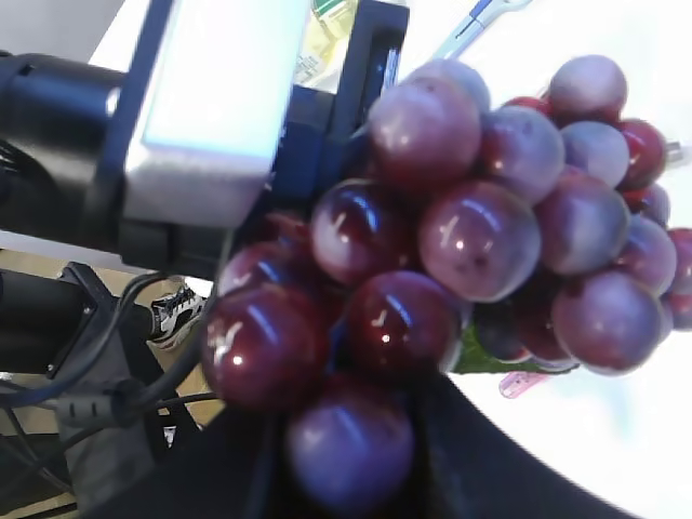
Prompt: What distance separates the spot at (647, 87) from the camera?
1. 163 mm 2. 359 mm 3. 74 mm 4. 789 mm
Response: 2. 359 mm

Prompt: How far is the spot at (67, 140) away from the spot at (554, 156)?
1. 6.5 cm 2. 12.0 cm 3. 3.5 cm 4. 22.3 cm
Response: 2. 12.0 cm

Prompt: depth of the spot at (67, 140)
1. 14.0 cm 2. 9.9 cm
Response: 1. 14.0 cm

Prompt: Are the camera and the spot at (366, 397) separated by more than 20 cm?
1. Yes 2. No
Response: 2. No

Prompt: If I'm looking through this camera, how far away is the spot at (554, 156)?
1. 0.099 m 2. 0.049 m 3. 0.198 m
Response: 1. 0.099 m

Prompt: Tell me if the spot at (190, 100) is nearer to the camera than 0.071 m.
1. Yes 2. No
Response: 2. No

